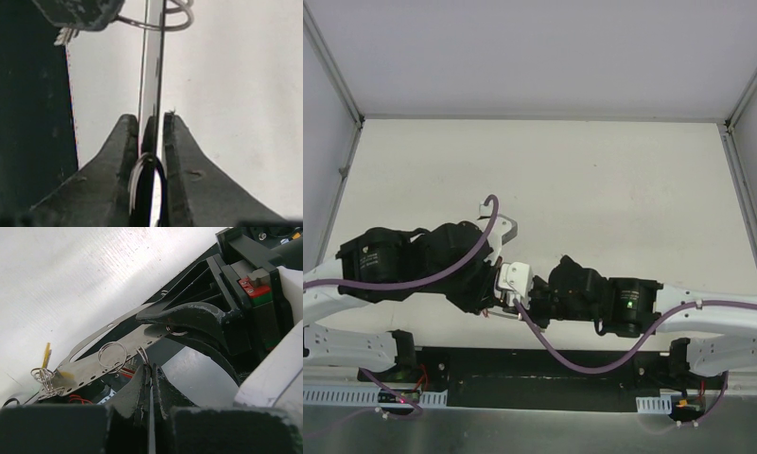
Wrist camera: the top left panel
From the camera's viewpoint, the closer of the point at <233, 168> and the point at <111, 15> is the point at <111, 15>.
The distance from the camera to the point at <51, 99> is 338 mm.
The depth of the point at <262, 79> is 352 mm.
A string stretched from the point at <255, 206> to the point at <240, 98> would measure 269 mm.
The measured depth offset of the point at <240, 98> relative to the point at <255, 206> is 264 mm.
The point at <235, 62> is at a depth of 352 mm.
